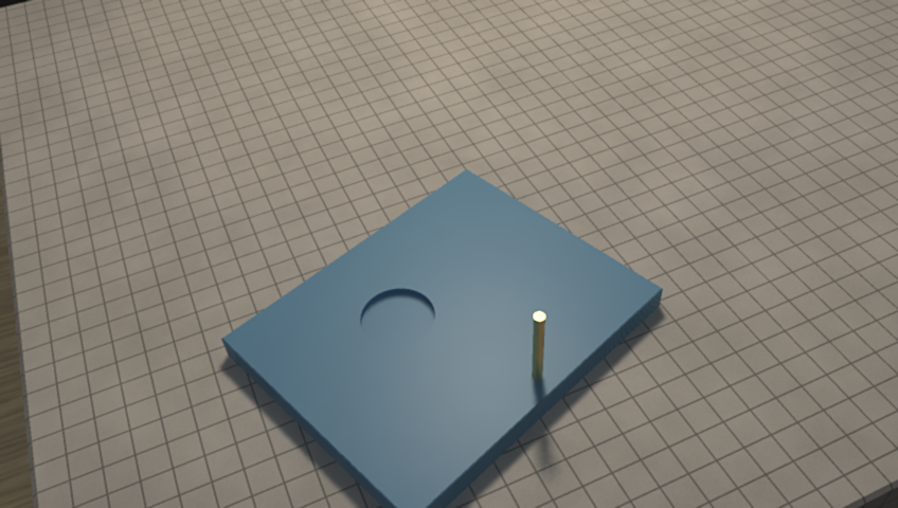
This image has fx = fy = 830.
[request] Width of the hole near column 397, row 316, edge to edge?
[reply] 0.036 m
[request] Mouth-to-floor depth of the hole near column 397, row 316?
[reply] 0.004 m
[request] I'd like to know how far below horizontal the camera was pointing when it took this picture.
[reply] 46°
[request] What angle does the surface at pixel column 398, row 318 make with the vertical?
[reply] 90°
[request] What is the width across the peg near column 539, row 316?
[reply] 0.005 m
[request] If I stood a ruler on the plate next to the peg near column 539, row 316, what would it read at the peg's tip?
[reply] 0.041 m
